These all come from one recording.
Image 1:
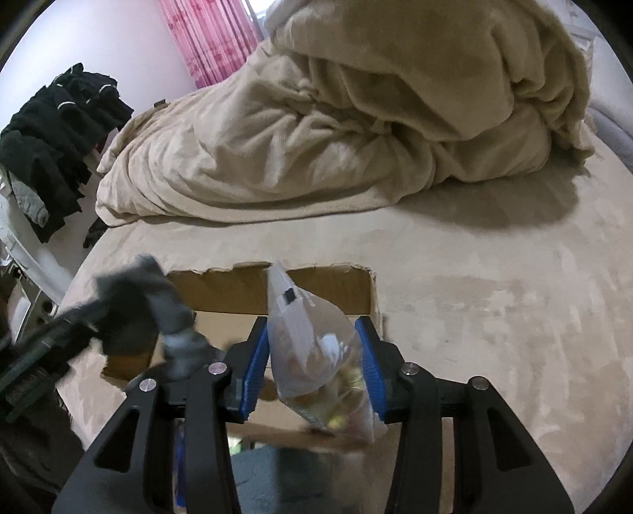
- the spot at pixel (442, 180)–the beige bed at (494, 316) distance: 198mm.
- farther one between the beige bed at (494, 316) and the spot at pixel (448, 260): The spot at pixel (448, 260).
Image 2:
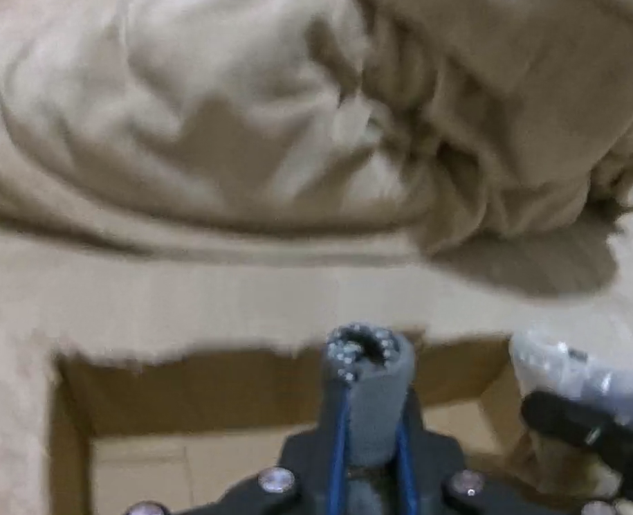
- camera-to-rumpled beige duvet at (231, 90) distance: 266mm.
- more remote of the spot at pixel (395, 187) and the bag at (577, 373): The spot at pixel (395, 187).
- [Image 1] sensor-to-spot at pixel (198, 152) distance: 328mm.
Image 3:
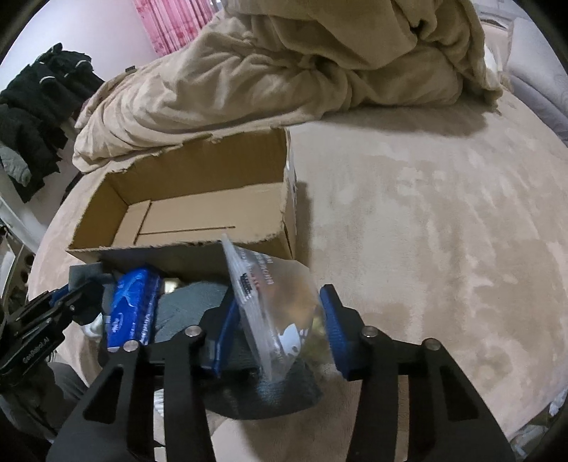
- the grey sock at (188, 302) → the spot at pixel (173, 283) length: 36mm.
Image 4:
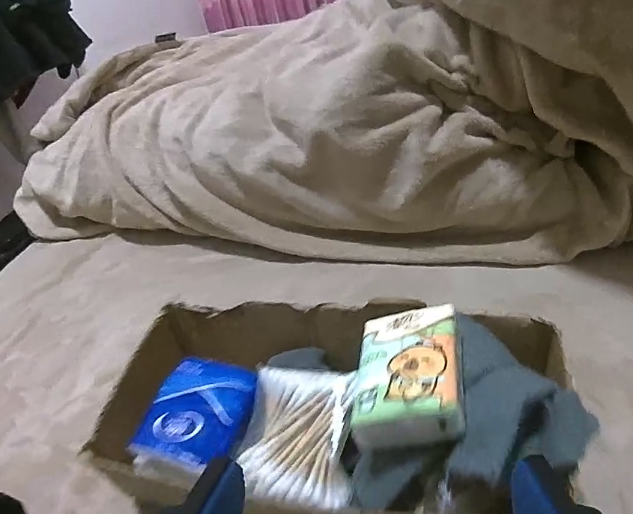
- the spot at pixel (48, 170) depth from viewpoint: 693mm.
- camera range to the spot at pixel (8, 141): 1431mm.
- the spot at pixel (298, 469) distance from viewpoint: 205mm.
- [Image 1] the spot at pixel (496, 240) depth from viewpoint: 222mm.
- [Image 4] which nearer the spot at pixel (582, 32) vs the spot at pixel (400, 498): The spot at pixel (400, 498).
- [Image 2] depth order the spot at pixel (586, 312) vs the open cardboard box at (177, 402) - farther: The spot at pixel (586, 312).
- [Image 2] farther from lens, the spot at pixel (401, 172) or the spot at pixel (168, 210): The spot at pixel (401, 172).
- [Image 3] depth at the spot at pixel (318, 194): 217mm.
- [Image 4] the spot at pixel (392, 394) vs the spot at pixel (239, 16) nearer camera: The spot at pixel (392, 394).
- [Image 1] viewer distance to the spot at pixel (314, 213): 325mm.
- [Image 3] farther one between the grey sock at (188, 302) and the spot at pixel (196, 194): The spot at pixel (196, 194).
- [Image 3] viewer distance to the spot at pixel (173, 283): 165mm.
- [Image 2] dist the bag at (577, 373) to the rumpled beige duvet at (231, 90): 260mm.
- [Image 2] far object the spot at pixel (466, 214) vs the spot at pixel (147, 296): The spot at pixel (466, 214).
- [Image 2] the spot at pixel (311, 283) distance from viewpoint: 333mm.
